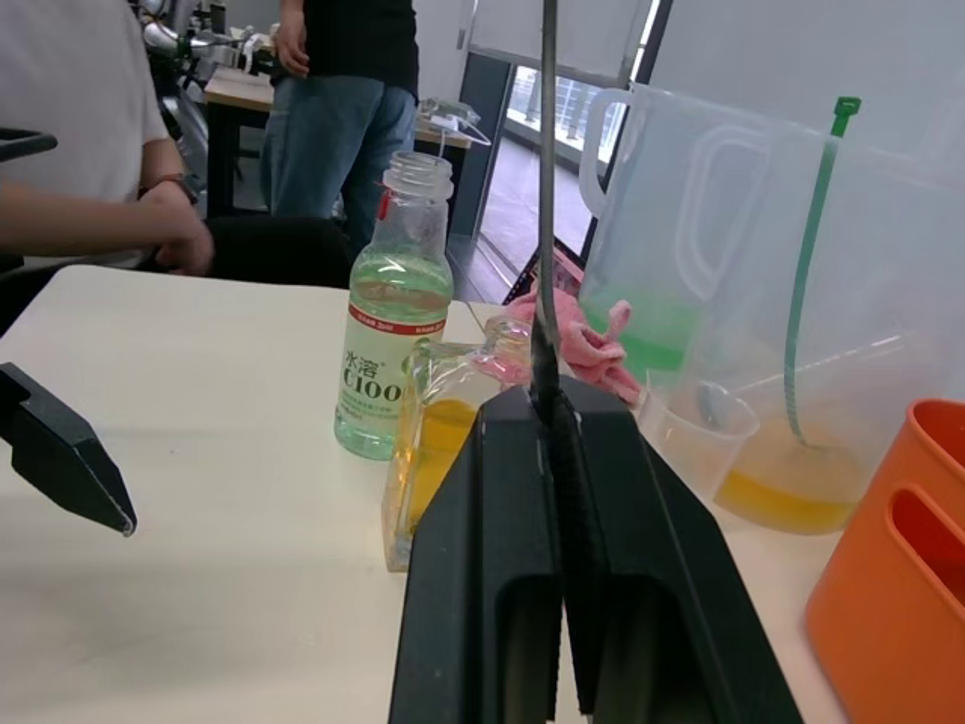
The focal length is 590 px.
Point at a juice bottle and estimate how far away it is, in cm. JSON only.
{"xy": [400, 287], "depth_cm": 36.0}
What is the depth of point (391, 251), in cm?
35.9
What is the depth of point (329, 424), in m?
0.421
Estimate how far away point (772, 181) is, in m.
0.416
